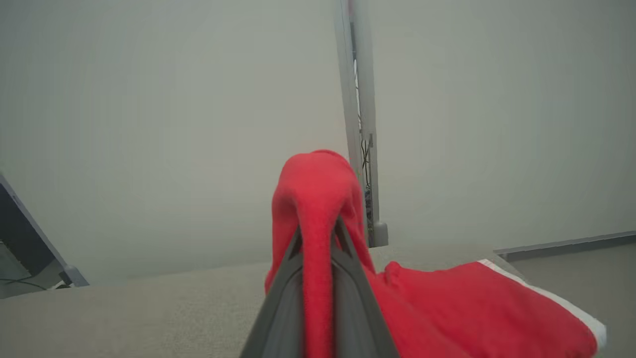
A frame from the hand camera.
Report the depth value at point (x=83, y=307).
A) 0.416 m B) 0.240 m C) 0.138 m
A

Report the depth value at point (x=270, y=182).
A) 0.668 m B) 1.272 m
A

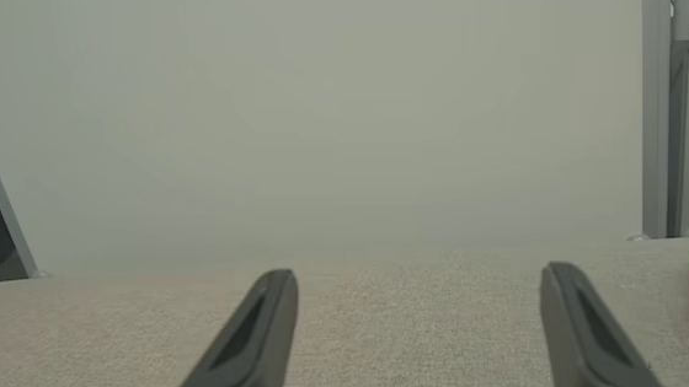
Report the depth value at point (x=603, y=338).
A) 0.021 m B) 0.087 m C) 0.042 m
B

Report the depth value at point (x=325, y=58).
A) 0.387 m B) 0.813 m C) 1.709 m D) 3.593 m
B

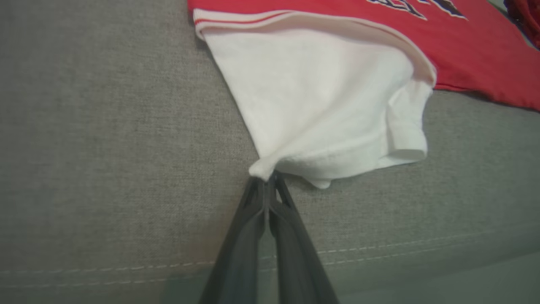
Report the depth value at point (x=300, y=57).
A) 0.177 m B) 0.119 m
B

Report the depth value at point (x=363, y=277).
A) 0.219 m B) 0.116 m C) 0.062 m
B

